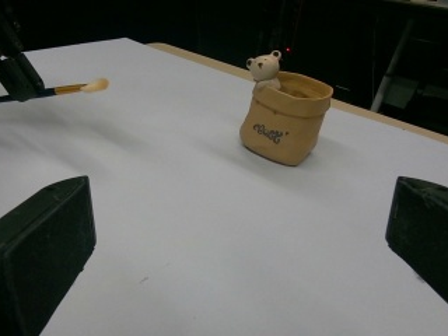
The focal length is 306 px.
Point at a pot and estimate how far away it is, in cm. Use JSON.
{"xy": [285, 119], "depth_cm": 29.3}
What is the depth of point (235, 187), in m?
0.288
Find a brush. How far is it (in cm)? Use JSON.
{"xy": [75, 89], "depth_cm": 28.6}
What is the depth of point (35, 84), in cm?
29.8
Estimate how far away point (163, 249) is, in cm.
22.2
